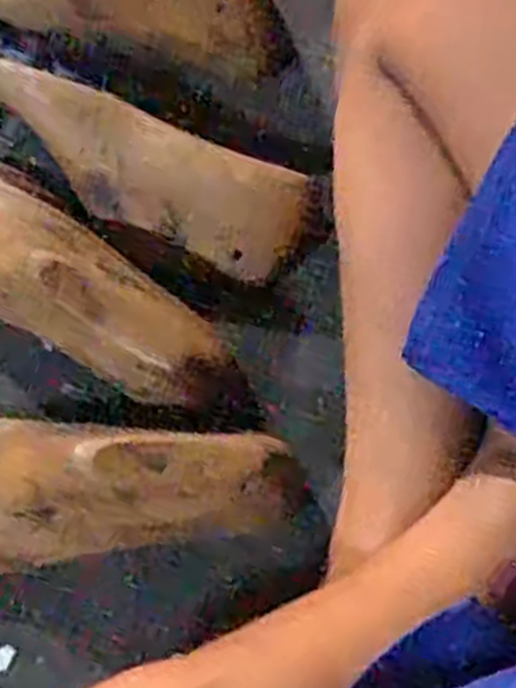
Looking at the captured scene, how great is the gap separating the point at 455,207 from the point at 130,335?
17.5cm

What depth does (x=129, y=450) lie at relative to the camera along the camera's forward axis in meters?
0.459

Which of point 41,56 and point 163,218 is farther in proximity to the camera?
point 41,56

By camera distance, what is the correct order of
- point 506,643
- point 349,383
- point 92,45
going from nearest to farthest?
point 506,643 → point 349,383 → point 92,45

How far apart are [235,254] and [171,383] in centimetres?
8.6

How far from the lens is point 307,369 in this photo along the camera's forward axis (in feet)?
1.679

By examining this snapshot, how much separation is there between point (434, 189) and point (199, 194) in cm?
13.6

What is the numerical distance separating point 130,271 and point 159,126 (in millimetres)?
84

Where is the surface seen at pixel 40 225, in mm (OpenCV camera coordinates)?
(-120, -66, 528)

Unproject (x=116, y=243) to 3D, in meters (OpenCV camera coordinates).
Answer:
(-0.081, -0.057, 0.547)

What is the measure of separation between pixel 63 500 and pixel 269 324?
0.145 metres

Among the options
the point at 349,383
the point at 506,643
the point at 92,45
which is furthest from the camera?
the point at 92,45

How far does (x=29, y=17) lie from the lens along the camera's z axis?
62.0 centimetres

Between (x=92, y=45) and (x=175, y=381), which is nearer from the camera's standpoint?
(x=175, y=381)

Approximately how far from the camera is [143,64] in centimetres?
60.9

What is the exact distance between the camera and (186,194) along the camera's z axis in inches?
21.08

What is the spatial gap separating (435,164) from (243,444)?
0.551 ft

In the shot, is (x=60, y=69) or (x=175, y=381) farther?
(x=60, y=69)

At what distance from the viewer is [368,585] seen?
0.435 meters

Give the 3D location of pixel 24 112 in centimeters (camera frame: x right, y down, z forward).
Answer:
(-13.2, -13.1, 54.1)

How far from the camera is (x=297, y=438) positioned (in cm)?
49.2

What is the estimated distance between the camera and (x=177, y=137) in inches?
21.20

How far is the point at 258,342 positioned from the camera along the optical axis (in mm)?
526
